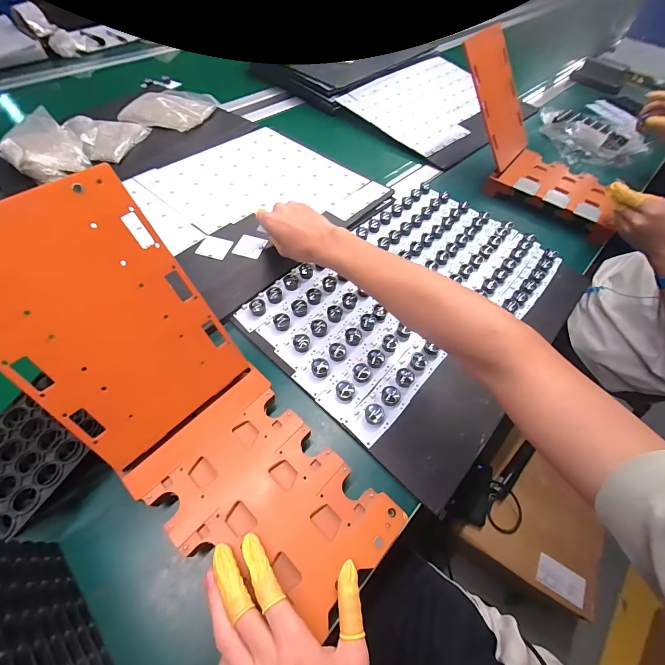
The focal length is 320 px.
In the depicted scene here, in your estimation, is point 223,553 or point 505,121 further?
point 505,121

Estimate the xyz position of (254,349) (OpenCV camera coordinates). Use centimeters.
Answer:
(-10.6, 2.3, 43.8)

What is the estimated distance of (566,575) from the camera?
2.532ft

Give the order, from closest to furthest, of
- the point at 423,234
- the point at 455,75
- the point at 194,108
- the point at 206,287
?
the point at 206,287 < the point at 423,234 < the point at 194,108 < the point at 455,75

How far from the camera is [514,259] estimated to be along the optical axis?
1.795ft

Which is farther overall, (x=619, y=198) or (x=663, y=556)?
(x=619, y=198)

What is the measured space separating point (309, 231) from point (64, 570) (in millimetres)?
425

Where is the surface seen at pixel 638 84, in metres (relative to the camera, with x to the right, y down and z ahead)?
(0.969, -0.786, 1.020)

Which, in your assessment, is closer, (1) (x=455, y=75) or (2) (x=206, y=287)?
(2) (x=206, y=287)

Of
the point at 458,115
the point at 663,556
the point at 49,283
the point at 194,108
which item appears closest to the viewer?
the point at 663,556

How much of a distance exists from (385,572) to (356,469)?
0.569 ft

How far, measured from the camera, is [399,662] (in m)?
0.38

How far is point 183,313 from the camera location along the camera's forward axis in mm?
329

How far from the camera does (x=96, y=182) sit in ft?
0.89

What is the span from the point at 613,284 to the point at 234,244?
0.79 m

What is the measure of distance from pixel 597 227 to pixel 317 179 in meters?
0.53

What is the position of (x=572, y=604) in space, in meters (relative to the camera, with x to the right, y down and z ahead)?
(0.556, 0.630, 0.746)

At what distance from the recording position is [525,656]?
0.39 meters

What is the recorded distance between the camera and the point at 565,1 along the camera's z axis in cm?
116.3

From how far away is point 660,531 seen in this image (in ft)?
0.60

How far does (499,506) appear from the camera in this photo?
32.76 inches

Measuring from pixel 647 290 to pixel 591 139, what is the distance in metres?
0.39

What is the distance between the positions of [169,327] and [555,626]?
45.15 inches
